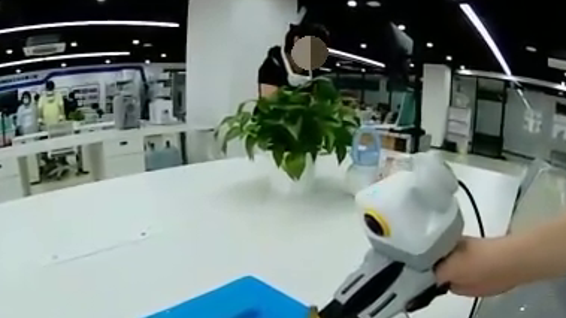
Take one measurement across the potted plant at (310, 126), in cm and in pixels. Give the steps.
Actual size ≈ 32.9 cm
Opposite edges: (247, 150), (353, 110)
Size in pixels = √((353 − 247)² + (150 − 110)²) = 113 px
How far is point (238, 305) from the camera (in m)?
0.386
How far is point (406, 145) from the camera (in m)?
2.258
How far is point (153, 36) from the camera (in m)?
4.929
